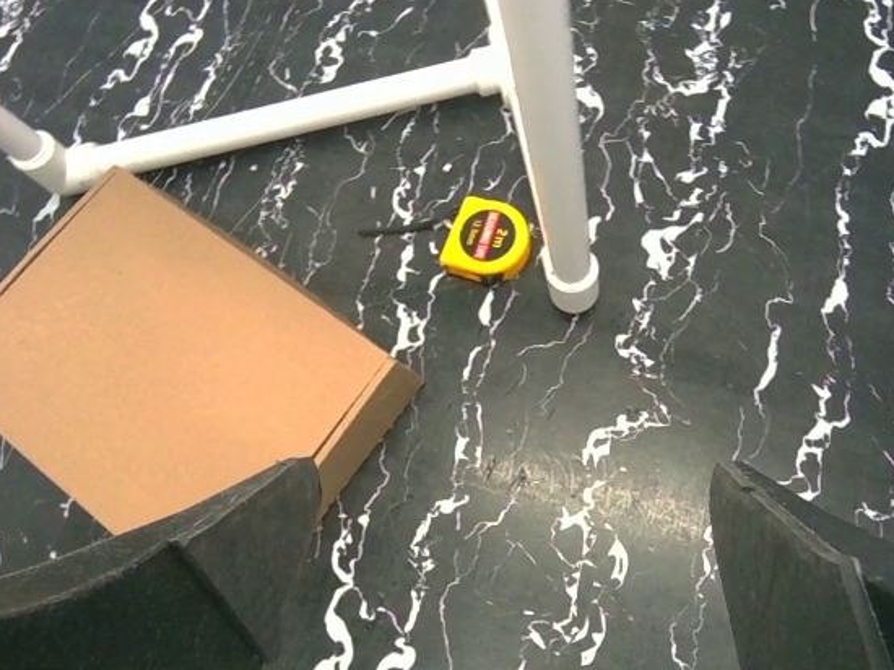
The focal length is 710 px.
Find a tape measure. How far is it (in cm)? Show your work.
Location: (485, 254)
Endpoints: (476, 280), (503, 201)
Size in pixels = √((503 - 476)² + (280 - 201)²) = 83 px
Actual size ≈ 6.1 cm
Distance = focal length · actual size / size in pixels = 710 · 6.1 / 83 = 52.2 cm
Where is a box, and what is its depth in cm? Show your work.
Location: (155, 363)
Endpoints: (76, 498), (265, 264)
Size in pixels = √((265 - 76)² + (498 - 264)²) = 301 px
Actual size ≈ 18.3 cm
Distance = focal length · actual size / size in pixels = 710 · 18.3 / 301 = 43.2 cm
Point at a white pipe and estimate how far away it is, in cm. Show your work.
Location: (421, 87)
Endpoints: (67, 170), (496, 69)
Size in pixels = √((496 - 67)² + (170 - 69)²) = 441 px
Actual size ≈ 33.4 cm
Distance = focal length · actual size / size in pixels = 710 · 33.4 / 441 = 53.8 cm
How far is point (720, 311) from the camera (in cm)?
48.7
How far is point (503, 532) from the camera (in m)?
0.459
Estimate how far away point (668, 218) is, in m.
0.510
